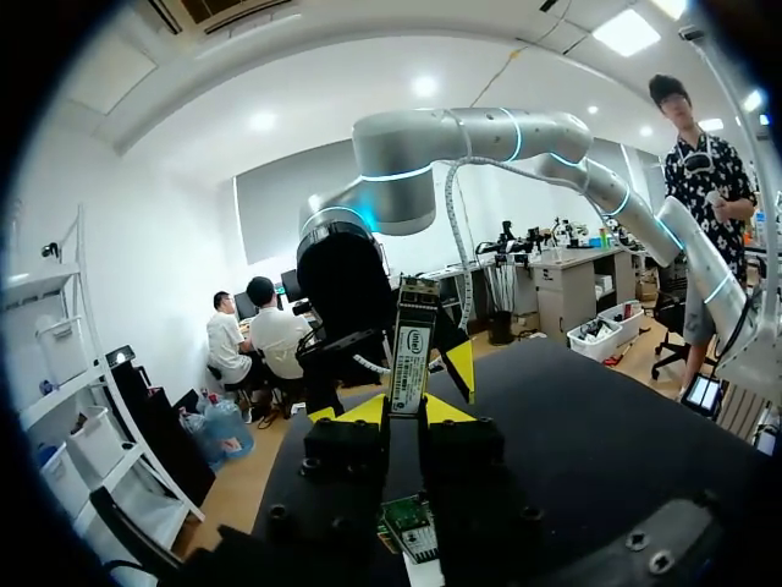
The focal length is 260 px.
[INFO] the optical module at (408, 350) width (real): 1.5cm.
[INFO] lens-to-optical module at (408, 350) distance: 10.6cm.
